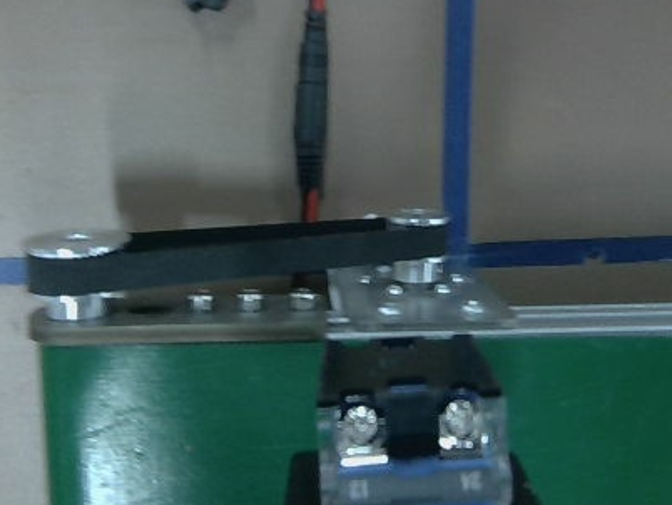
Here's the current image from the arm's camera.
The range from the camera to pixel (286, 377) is 0.217 m.
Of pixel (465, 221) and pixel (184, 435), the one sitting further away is pixel (465, 221).
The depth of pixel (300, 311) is 0.220 m.
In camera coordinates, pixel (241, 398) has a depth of 0.217 m.
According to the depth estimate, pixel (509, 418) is 0.225 m from the camera.
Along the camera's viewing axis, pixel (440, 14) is 0.266 m out.
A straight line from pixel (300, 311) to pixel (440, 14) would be 0.119 m long.
